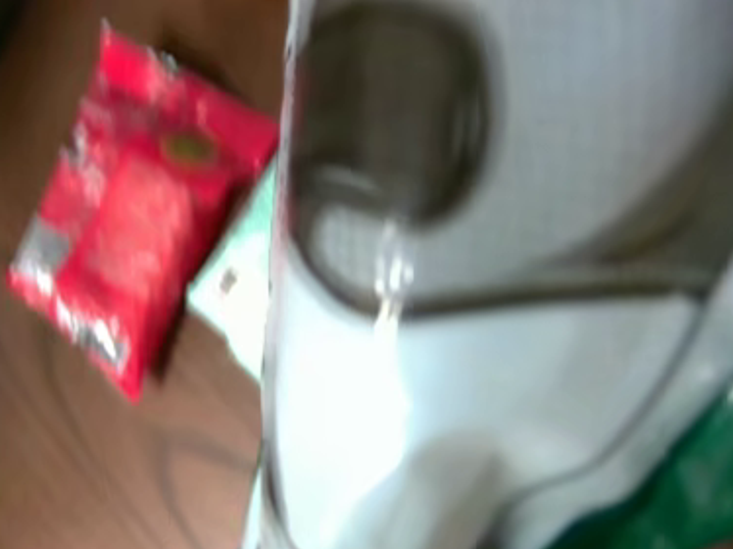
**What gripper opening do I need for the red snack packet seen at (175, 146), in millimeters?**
93 millimeters

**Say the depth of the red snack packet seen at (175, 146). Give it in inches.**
12.7 inches

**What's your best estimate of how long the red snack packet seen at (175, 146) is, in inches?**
5.8 inches

